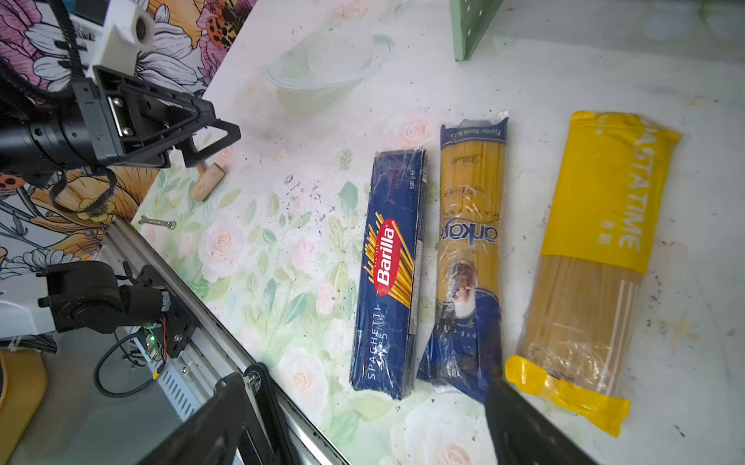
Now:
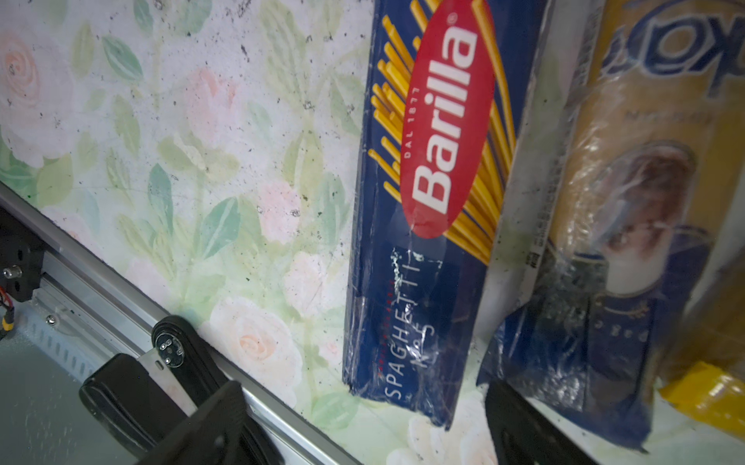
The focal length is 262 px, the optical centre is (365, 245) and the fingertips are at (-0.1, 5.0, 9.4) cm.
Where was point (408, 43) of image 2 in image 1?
[375, 232]
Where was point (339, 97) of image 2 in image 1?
[356, 248]
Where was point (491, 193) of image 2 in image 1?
[405, 278]
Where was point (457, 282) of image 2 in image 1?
[395, 313]
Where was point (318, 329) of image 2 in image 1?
[339, 364]
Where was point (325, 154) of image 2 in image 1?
[348, 271]
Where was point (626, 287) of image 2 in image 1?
[463, 314]
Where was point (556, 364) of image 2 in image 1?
[443, 354]
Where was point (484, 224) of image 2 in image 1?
[405, 290]
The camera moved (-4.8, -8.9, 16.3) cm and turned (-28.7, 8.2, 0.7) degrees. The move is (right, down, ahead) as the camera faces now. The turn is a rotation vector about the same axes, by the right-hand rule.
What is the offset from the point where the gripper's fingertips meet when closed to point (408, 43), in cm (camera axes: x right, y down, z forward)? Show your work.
In image 1: (375, 232)
Lens distortion: small
With the camera's turn undone = (375, 232) rotated by (28.7, -8.2, -0.7) degrees = (334, 84)
Disparity in x = 334 − 408 = -74 px
Pixels from centre = 334 − 365 = -31 px
Depth = (focal length × move right − pixels from centre × move ahead) ÷ disparity = (262 × (-4.8) − (-31) × 16.3) ÷ (-74) = (-1257.6 − (-505.3)) ÷ (-74) = -752.3 ÷ (-74) = 10.2 cm
Right of the camera ≈ 1.7 cm
Down from the camera ≈ -7.4 cm
Offset = (right, down, depth) − fingertips = (1.7, -7.4, 10.2) − (-0.1, 5.0, 9.4) = (1.8, -12.4, 0.8) cm
Between the fingers? no
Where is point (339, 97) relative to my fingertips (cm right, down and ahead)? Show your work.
In image 1: (356, 248)
Lens distortion: small
With the camera's turn undone = (356, 248) rotated by (28.7, -8.2, -0.7) degrees = (312, 104)
Disparity in x = 312 − 339 = -27 px
Pixels from centre = 312 − 365 = -53 px
Depth = (focal length × move right − pixels from centre × move ahead) ÷ disparity = (262 × (-4.8) − (-53) × 16.3) ÷ (-27) = (-1257.6 − (-863.9)) ÷ (-27) = -393.7 ÷ (-27) = 14.6 cm
Right of the camera ≈ -1.4 cm
Down from the camera ≈ -7.7 cm
Offset = (right, down, depth) − fingertips = (-1.4, -7.7, 14.6) − (-0.1, 5.0, 9.4) = (-1.3, -12.7, 5.2) cm
Between the fingers? no
